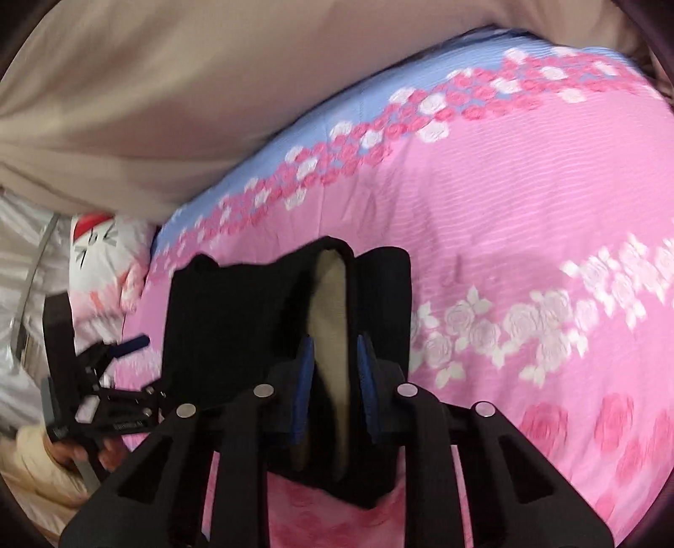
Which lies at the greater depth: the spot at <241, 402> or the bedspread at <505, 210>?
The bedspread at <505, 210>.

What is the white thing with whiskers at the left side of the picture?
A cat-face pillow

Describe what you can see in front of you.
A piece of black fabric with a beige patch showing lies on a pink bedspread printed with roses, just beyond my gripper's jaws. Beige fabric runs along the top, and a white cushion with whiskers and a red patch sits at the left. Near the lower left, a hand is holding another black gripper.

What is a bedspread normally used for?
It is used to cover a bed.

